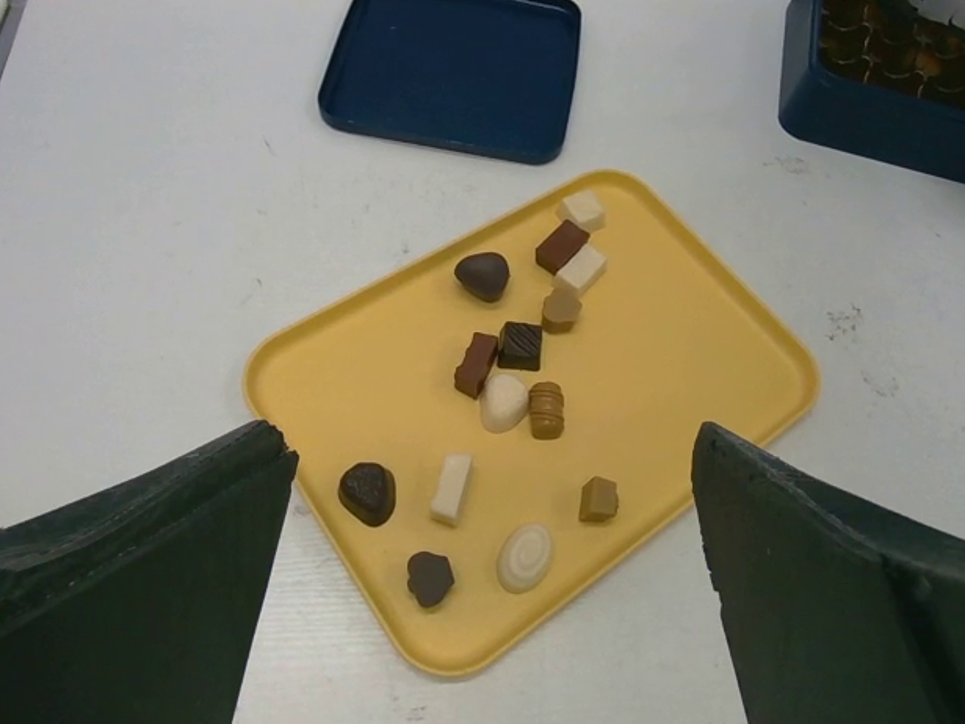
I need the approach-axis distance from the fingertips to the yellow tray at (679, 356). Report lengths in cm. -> 19.6 cm or so.
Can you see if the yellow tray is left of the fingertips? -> No.
